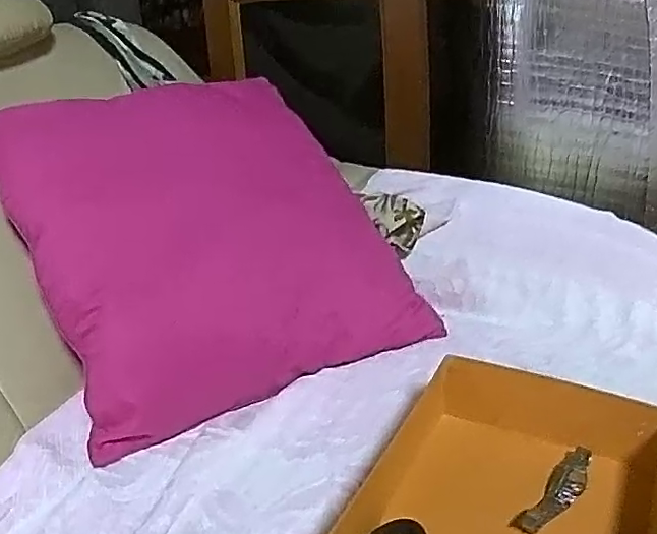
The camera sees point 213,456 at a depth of 0.476 meters.
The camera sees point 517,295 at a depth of 0.729 meters.
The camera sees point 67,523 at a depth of 0.411 meters.
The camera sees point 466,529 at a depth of 0.392 meters.
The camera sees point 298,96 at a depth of 1.113 meters.
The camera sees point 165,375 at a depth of 0.490 meters.
